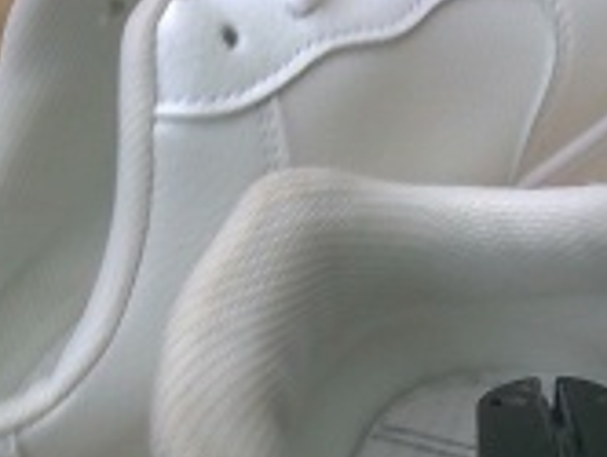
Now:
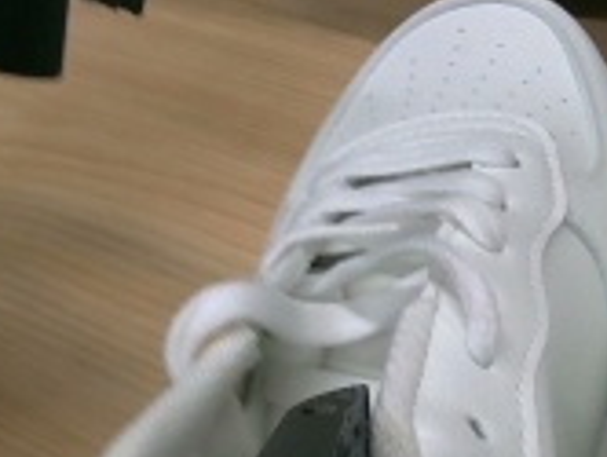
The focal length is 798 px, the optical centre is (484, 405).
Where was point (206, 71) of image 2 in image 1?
out of view
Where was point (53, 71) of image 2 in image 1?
out of view
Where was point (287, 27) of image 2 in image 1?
out of view
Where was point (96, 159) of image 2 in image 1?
out of view
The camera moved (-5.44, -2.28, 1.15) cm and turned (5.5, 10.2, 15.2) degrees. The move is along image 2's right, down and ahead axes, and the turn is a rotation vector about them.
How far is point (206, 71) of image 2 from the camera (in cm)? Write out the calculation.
In image 1: out of view, so can't triangulate
Depth ≈ 32.3 cm
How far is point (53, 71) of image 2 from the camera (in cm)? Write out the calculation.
In image 1: out of view, so can't triangulate
Depth ≈ 15.3 cm
